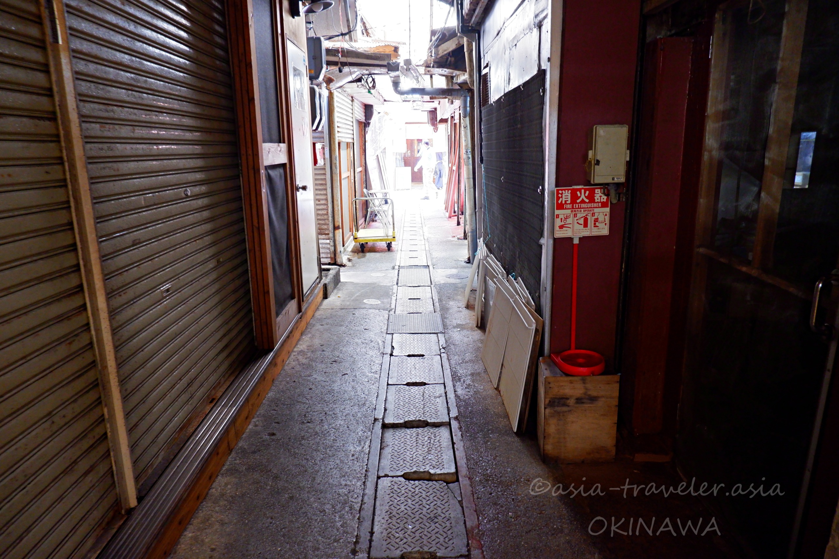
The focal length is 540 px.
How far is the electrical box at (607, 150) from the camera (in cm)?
239.9
